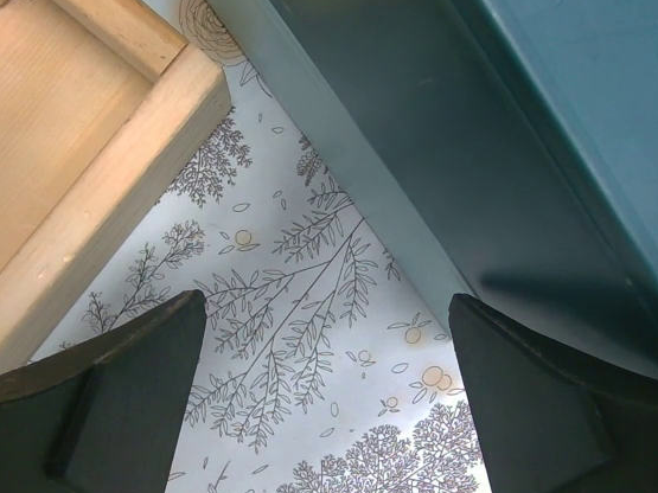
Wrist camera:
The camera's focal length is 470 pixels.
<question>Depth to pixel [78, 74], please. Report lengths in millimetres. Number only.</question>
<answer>196</answer>
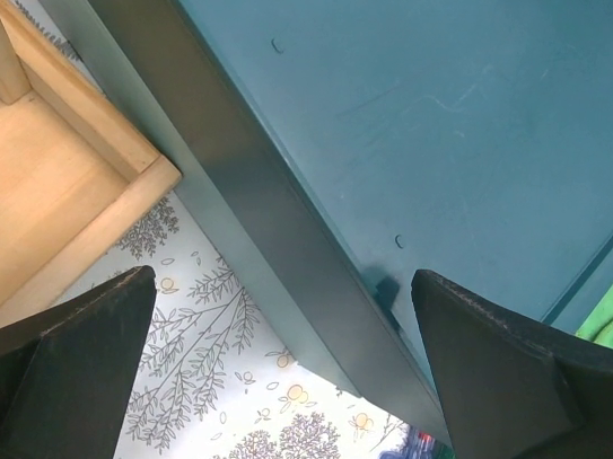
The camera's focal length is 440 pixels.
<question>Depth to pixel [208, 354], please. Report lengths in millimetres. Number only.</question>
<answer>286</answer>
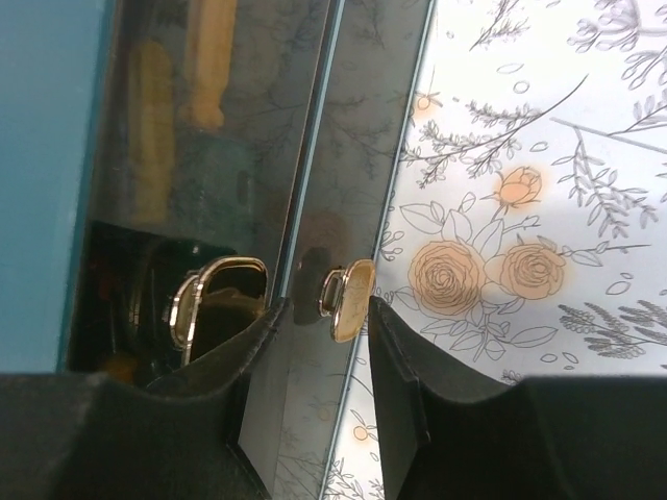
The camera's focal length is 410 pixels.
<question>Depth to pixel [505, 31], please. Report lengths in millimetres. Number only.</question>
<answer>195</answer>
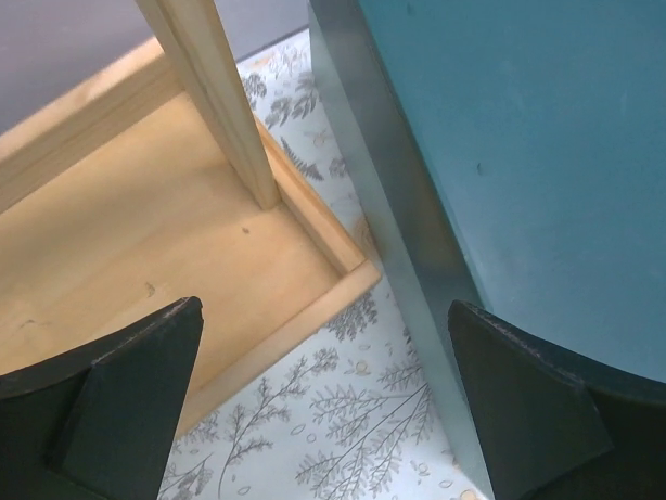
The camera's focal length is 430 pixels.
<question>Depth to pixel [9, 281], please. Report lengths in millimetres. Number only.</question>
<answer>314</answer>
